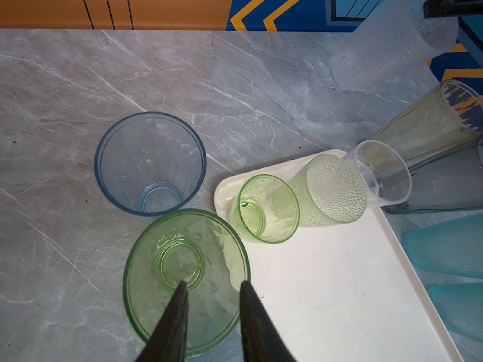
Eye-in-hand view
**Which half of the picture would contain the part of the white tray @ (340, 289), left or right, after a flip that keeps the left and right edges where they are?**
right

**If the hand sits mid-frame, which side of it, left or right, has more room to spare because of the white tray @ (340, 289)?**
left

